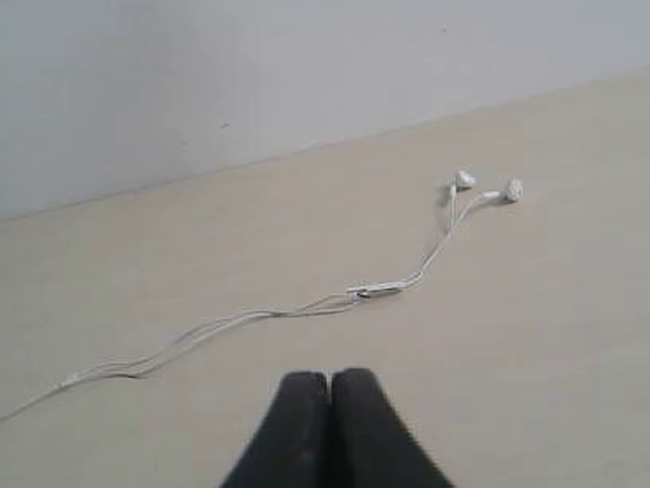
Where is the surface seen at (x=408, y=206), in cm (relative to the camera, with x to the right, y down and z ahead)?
(6.3, -2.8, 59.3)

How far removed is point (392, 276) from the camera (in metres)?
0.518

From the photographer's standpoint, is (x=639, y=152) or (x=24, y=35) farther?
(x=24, y=35)

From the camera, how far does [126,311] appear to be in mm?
569

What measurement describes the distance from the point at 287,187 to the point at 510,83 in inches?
8.69

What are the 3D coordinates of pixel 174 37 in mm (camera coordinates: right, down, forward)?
(-132, -181, 681)

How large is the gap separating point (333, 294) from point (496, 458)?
179 mm

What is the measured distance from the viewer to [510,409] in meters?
0.392

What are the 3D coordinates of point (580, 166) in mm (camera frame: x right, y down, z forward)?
(188, -57, 579)

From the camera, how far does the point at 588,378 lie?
397 millimetres

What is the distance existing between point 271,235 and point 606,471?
326 millimetres

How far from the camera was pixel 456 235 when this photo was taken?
1.774ft

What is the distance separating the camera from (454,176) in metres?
0.618

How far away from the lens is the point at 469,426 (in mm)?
389

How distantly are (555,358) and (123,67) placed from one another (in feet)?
1.535

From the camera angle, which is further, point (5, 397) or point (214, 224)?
point (214, 224)

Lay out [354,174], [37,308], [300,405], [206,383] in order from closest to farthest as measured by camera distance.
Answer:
[300,405], [206,383], [37,308], [354,174]

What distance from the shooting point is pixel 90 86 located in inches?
28.04

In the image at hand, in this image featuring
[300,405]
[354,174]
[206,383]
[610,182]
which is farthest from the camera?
[354,174]

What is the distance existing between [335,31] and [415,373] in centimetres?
35.4

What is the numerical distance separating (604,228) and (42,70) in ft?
1.635

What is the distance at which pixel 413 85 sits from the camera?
2.310 feet
